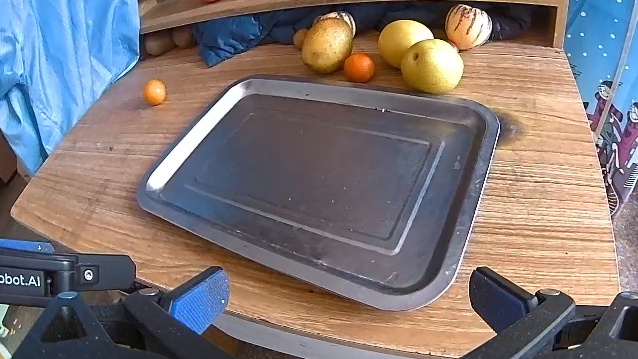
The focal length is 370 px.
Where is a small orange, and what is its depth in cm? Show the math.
Pixel: (360, 67)
Edge pixels: (343, 67), (374, 67)
Size in the image = 374 − 343 = 31 px
Real size ≈ 3.3 cm
Depth = focal length × real size / size in the image = 370 × 3.3 / 31 = 39.4 cm
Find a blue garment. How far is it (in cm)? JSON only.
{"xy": [45, 31], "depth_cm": 40.7}
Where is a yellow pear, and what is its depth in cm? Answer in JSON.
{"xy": [432, 67], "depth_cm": 31.0}
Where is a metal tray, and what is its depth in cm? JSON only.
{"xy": [349, 188], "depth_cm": 29.3}
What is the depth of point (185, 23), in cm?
49.7
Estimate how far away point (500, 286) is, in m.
0.104
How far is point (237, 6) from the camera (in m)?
0.462
